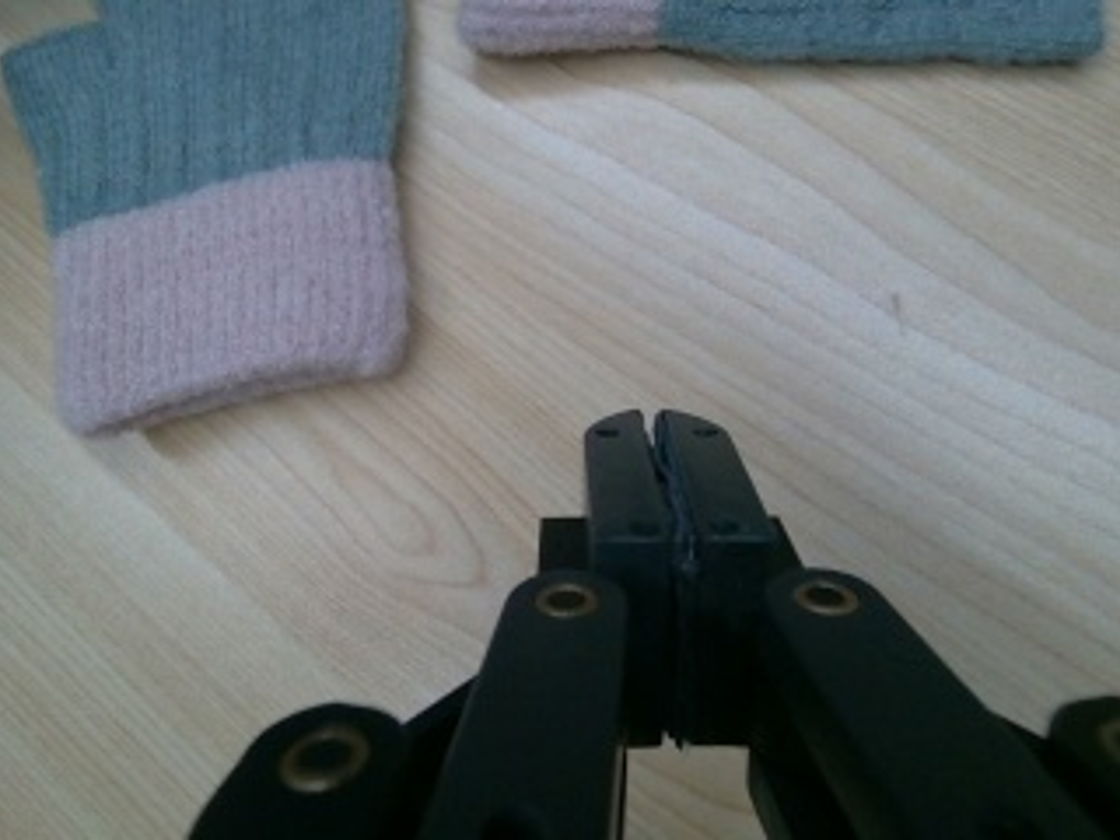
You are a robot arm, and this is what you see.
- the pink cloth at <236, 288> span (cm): 8
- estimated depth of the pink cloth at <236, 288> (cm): 17
